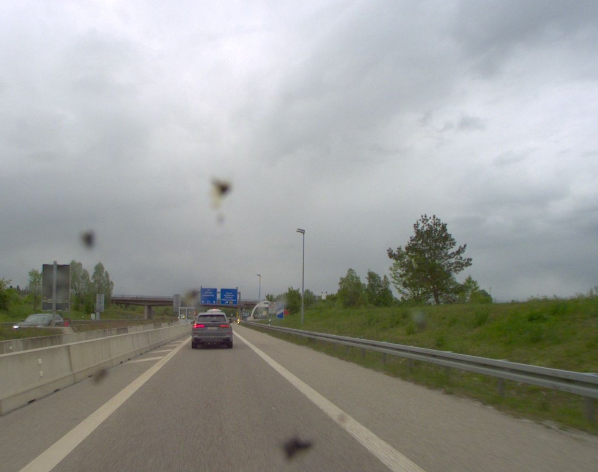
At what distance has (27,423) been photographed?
5671 millimetres

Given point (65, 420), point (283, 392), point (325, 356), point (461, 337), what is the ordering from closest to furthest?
point (65, 420) → point (283, 392) → point (325, 356) → point (461, 337)

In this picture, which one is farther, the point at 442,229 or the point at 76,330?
the point at 442,229

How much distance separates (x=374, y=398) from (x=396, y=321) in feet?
66.7

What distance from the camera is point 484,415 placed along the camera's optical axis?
7.19 metres

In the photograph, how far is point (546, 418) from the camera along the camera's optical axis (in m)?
7.10

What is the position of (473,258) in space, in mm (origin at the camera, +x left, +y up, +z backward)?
(-12293, -1908, -36853)

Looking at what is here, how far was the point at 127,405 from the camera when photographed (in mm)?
7209

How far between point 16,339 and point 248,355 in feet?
27.5

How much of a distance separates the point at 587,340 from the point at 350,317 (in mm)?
27968

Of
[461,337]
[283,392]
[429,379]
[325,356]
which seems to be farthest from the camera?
[461,337]

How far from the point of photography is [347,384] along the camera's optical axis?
10.1 meters

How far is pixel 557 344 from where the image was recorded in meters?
15.1

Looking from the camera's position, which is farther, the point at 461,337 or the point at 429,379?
the point at 461,337

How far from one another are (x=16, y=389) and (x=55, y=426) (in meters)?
1.80

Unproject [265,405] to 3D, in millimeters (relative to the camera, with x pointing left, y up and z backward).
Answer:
(573, -2823, -7484)

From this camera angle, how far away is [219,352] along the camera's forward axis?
18759 millimetres

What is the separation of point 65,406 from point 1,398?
3.58ft

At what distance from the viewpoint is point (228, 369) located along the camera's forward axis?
12643 mm

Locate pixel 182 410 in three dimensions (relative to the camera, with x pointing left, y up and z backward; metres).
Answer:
(1.85, -2.73, -6.77)

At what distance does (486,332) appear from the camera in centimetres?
1858

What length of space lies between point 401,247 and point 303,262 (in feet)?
45.5

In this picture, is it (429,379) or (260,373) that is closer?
(429,379)
